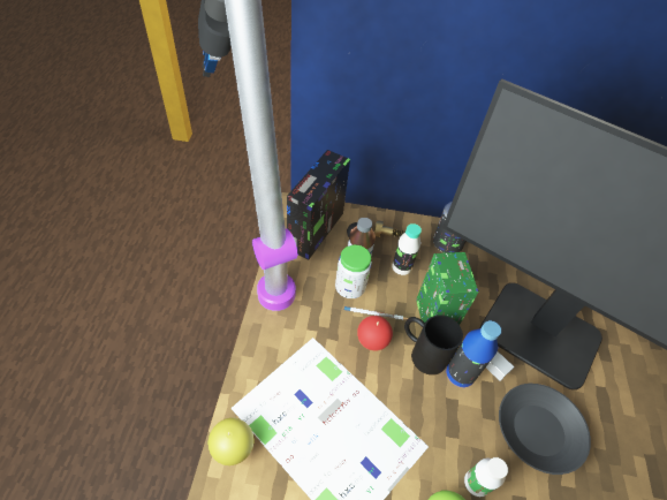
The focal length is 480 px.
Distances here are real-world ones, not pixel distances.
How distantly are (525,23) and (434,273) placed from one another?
52.9cm

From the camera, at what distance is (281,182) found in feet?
8.087

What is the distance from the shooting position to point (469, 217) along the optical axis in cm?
93.4

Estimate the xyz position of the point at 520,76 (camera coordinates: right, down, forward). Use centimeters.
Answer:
(40.3, -37.4, 105.8)

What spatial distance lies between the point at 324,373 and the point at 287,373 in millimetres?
72

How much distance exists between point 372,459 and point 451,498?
14.7 cm

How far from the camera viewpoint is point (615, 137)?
2.242ft

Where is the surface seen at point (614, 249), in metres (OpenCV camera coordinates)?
(0.455, -0.001, 0.794)

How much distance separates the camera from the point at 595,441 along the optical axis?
35.26 inches

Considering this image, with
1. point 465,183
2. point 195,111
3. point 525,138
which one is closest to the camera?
point 525,138

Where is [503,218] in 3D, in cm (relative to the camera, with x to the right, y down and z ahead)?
(31.0, -5.7, 88.7)

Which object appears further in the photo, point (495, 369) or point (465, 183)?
point (495, 369)

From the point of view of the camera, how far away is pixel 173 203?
232.5 cm

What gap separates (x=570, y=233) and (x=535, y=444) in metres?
0.386

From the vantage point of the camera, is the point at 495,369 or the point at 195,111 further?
the point at 195,111

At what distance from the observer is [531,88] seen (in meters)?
1.075

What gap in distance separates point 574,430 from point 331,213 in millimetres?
645

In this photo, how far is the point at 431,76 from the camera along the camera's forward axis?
1088mm

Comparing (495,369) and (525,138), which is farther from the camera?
(495,369)

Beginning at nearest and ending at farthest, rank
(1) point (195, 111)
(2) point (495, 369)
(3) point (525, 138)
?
(3) point (525, 138)
(2) point (495, 369)
(1) point (195, 111)

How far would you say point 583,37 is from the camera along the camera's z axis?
3.202 feet

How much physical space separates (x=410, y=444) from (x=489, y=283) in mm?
416

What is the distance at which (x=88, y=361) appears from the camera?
1.806 meters
